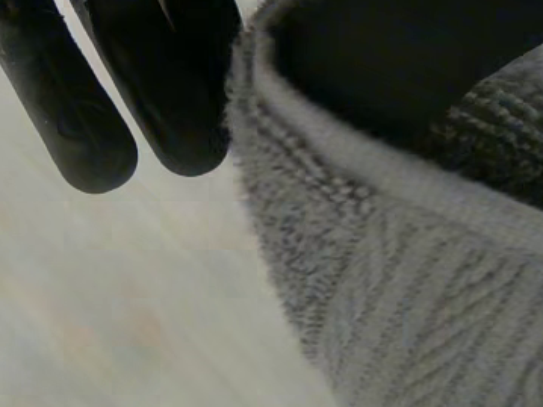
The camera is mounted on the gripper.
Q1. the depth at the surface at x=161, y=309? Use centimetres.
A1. About 53.8 centimetres

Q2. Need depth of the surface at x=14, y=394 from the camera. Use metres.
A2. About 0.516 metres

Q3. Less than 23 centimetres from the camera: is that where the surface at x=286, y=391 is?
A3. No

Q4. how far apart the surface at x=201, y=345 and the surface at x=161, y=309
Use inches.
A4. About 1.9 inches

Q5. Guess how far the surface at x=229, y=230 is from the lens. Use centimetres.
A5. About 55.6 centimetres

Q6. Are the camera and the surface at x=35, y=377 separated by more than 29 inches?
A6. No

